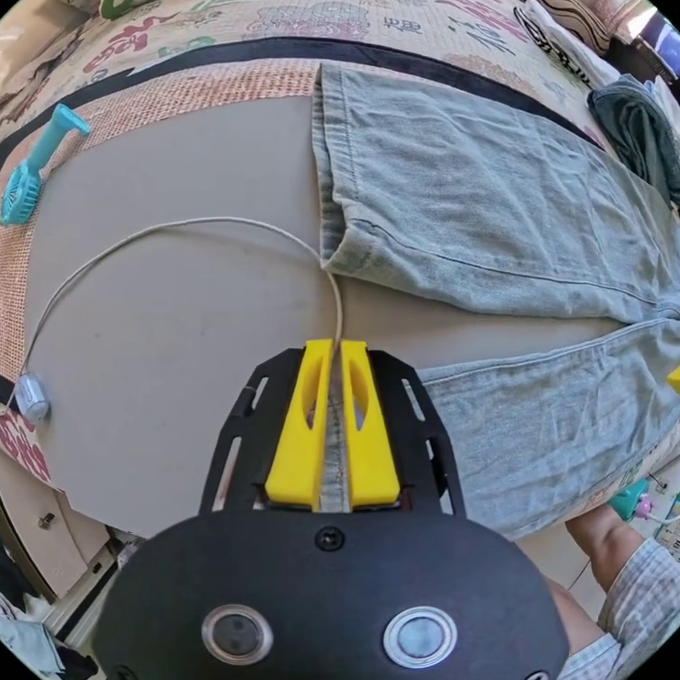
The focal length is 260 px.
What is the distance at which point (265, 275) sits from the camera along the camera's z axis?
0.618ft

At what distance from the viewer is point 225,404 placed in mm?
188

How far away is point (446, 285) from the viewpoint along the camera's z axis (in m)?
0.183

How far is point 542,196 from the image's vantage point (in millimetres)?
199

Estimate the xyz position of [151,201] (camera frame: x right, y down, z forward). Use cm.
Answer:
(-17.5, -12.7, 17.9)

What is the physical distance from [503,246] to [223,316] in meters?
0.244

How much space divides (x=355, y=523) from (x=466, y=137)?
1.015ft

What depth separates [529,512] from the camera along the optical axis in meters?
0.213

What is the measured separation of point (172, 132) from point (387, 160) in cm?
22.2

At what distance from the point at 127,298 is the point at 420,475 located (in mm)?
253

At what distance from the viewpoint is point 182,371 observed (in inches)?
7.34

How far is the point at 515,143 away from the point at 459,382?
27.4cm

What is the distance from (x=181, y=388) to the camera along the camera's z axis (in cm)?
18.7

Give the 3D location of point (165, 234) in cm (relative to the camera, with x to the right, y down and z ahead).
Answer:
(-15.1, -9.0, 18.2)

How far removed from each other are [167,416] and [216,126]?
0.275 meters

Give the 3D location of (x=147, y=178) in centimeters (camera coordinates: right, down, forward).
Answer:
(-18.8, -15.6, 17.8)

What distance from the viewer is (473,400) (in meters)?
0.197

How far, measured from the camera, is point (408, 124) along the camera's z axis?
0.192 meters
